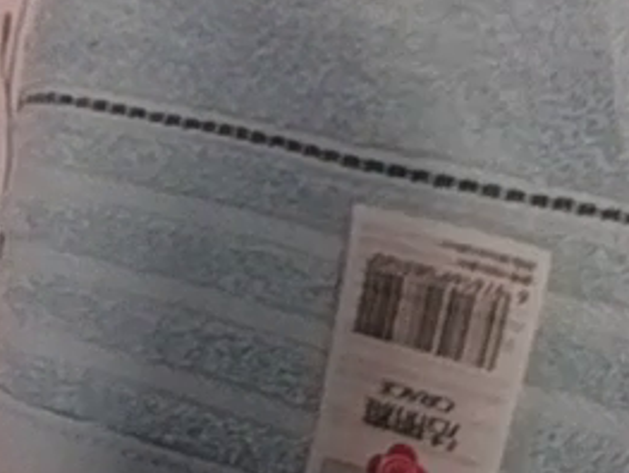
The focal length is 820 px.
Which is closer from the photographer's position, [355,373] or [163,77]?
[355,373]

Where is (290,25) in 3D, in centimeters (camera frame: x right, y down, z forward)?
(-0.5, -3.8, 14.5)

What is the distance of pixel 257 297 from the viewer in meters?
0.15

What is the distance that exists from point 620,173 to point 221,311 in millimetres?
77

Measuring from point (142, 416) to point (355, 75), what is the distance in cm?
8.2

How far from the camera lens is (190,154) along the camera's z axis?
15.7 cm

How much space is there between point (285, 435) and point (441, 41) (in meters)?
0.07

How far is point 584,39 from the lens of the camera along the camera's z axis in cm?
11.9

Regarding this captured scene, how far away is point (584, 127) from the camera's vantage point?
0.12m

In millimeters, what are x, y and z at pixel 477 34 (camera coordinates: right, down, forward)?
(26, -33, 127)

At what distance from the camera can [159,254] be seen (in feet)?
0.53

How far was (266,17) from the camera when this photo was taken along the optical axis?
148 mm

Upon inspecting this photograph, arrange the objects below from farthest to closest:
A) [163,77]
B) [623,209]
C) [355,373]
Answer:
1. [163,77]
2. [355,373]
3. [623,209]

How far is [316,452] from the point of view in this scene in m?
0.14

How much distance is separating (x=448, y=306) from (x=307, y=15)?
0.189 ft

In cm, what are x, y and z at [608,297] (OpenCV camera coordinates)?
(4.4, 0.9, 11.7)

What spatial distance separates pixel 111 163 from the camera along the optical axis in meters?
0.17

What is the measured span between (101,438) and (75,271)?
1.45 inches

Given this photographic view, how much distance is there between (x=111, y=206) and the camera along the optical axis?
16.8 centimetres

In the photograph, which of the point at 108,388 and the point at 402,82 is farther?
the point at 108,388

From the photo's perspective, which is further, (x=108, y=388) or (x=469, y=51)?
(x=108, y=388)

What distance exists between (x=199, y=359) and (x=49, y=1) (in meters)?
0.09

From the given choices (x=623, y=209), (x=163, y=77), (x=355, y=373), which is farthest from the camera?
(x=163, y=77)
